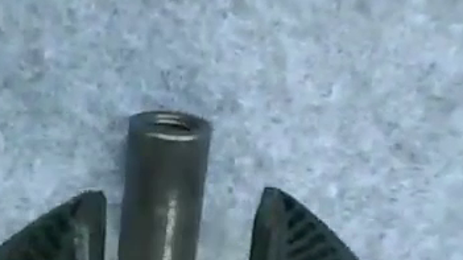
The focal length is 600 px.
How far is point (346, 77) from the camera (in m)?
0.134
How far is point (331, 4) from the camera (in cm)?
13.0
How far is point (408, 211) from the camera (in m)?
0.144
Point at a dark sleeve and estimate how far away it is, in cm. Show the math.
Location: (165, 194)
Endpoints: (123, 192), (202, 202)
Apparent size = sqrt((202 - 123)^2 + (202 - 192)^2) = 80 px
Physical size: about 1.6 cm
Depth = focal length * physical size / apparent size = 600 * 1.6 / 80 = 12.0 cm
